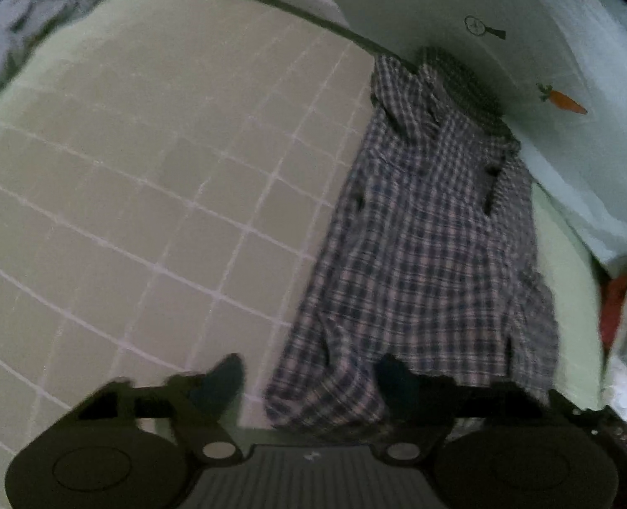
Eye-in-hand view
When you look at this photo, can you tell me which of the two, the plaid shirt @ (429, 242) or the spot at pixel (301, 420), is positioned farther away from the camera that took it? Reply in plain English.
Answer:
The plaid shirt @ (429, 242) is more distant.
does the spot at pixel (184, 36) sit closer to the lens than the spot at pixel (91, 380) does
Answer:
nope
Depth reading at the spot at pixel (532, 160), in inches? Reply in plain English.
Answer:
It's 16.1 inches away.
